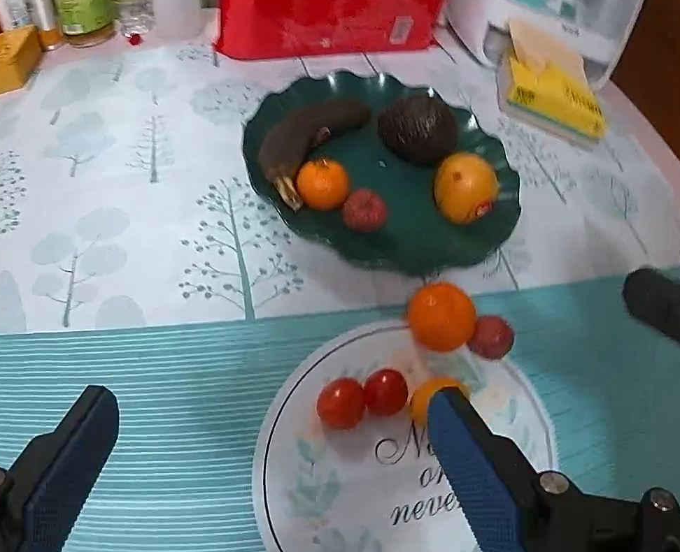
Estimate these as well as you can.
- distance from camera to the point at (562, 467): 9.8 inches
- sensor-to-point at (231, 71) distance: 16.7 inches
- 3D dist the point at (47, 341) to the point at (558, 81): 22.1 inches
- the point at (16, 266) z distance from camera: 10.1 inches
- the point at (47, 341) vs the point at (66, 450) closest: the point at (66, 450)
